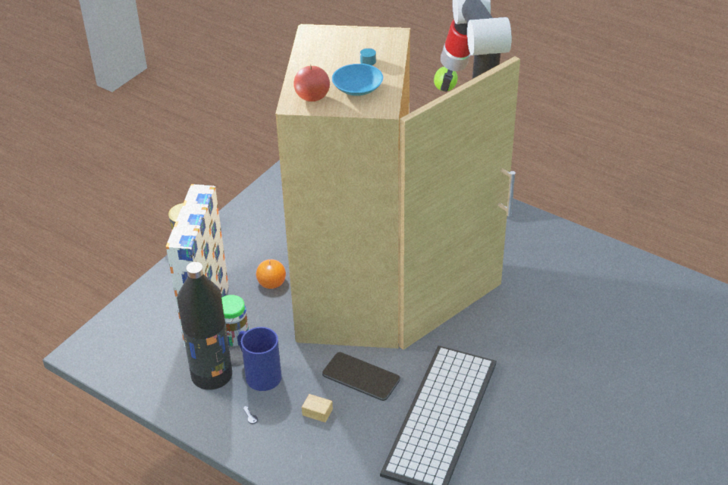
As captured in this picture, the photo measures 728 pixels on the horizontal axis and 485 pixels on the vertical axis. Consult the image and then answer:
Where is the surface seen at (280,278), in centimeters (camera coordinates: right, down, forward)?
(-18.9, 8.1, 258.8)

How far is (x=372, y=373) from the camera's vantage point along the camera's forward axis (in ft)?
7.914

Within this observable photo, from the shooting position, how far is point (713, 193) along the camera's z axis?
4.024 m

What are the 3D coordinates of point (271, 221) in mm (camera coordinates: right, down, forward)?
(-226, -51, 2794)

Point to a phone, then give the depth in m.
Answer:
[361, 376], 2.408 m

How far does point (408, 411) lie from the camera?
2.331m

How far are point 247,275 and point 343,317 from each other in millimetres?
330

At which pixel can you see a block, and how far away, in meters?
(317, 408), 2.321 meters

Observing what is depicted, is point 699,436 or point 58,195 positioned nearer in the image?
point 699,436

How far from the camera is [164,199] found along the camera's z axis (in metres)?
4.057

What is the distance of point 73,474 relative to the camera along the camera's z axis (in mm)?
3180

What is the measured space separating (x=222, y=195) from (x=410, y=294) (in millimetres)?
1819

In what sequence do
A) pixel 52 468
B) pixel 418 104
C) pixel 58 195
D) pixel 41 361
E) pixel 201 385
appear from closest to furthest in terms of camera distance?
pixel 201 385, pixel 52 468, pixel 41 361, pixel 58 195, pixel 418 104

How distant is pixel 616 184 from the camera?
4072mm

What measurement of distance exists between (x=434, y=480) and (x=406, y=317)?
36.8 centimetres

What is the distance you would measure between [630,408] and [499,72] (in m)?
0.739

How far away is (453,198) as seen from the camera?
2.299 meters

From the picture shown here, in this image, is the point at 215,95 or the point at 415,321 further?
the point at 215,95

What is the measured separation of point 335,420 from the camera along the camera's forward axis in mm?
2331
